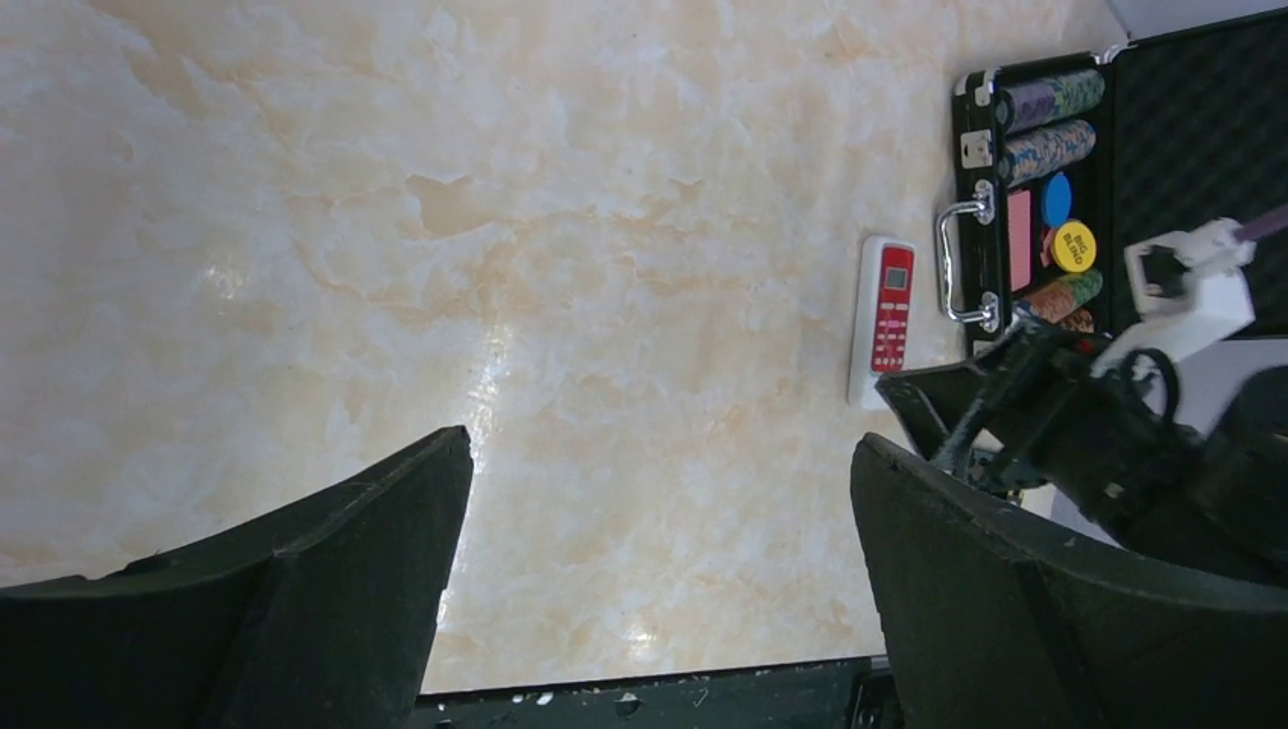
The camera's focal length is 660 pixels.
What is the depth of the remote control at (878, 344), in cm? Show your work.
Real span ≈ 13.6 cm
Edges: (871, 408), (891, 238)
Apparent span = √((891 - 871)² + (408 - 238)²) = 171 px
Depth = focal length · real span / apparent span = 660 · 13.6 / 171 = 52.5 cm
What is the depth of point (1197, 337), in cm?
30.7
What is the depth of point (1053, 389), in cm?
33.2
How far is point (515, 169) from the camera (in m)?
0.331
